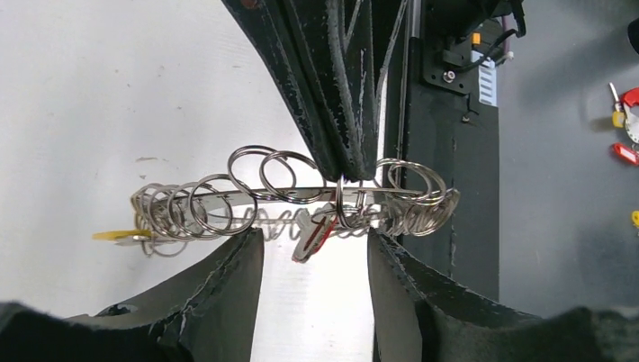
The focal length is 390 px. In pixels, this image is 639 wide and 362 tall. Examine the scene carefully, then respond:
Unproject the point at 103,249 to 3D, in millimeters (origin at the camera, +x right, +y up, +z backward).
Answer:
(-178, -57, -318)

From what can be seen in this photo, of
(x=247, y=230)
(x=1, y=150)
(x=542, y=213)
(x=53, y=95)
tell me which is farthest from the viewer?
(x=542, y=213)

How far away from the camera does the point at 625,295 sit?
1.656 feet

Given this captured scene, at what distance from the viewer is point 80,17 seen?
0.354m

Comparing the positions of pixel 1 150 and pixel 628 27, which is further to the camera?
pixel 628 27

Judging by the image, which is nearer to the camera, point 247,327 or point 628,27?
point 247,327

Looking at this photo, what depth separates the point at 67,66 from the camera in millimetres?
341

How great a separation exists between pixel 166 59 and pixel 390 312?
349 millimetres

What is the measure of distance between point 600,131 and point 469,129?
0.238m

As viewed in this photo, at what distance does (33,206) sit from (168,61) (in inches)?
6.73

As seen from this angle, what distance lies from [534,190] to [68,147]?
0.511m

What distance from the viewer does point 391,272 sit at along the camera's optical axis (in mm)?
101

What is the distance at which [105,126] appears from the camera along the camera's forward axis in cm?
34.0

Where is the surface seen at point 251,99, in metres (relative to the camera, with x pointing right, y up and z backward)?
(-0.068, 0.081, -0.391)

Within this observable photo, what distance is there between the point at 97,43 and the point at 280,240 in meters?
0.245

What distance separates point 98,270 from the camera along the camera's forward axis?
0.314 meters

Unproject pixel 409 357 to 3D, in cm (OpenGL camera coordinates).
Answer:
(1.9, -3.6, -8.0)

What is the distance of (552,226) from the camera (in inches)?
19.21

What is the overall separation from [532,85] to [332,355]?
43.7cm

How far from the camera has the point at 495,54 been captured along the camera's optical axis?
1.700ft

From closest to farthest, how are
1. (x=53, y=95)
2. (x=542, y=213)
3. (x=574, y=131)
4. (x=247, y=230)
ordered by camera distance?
(x=247, y=230) → (x=53, y=95) → (x=542, y=213) → (x=574, y=131)

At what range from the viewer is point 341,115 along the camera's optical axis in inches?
4.05
